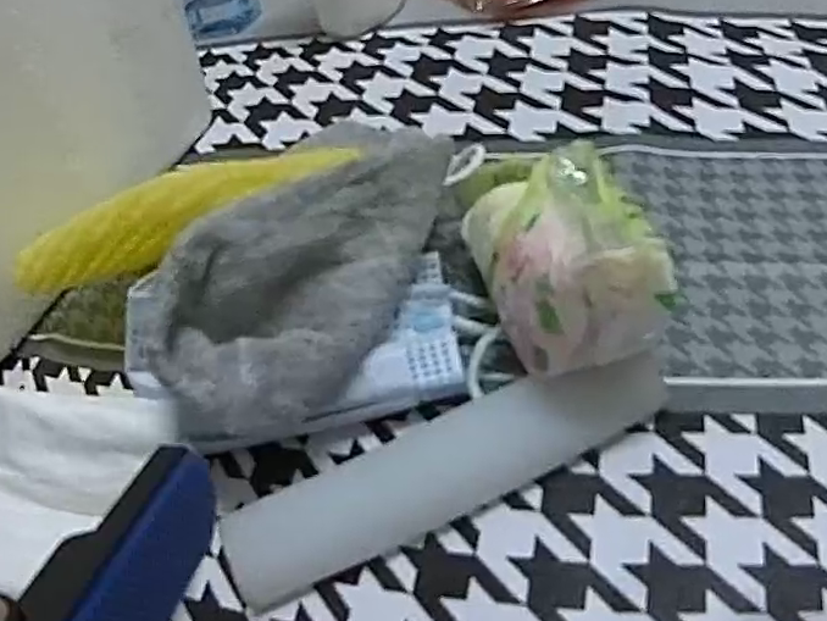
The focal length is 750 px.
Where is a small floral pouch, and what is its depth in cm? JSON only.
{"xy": [584, 262], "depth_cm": 14.7}
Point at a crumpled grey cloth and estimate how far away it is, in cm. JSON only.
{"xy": [292, 287], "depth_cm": 16.5}
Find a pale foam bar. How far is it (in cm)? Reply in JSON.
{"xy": [438, 464], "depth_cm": 15.5}
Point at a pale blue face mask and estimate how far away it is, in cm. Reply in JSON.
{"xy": [426, 354], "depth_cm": 17.6}
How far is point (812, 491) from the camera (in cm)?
15.2
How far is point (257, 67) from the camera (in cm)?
37.2
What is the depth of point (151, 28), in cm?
27.2
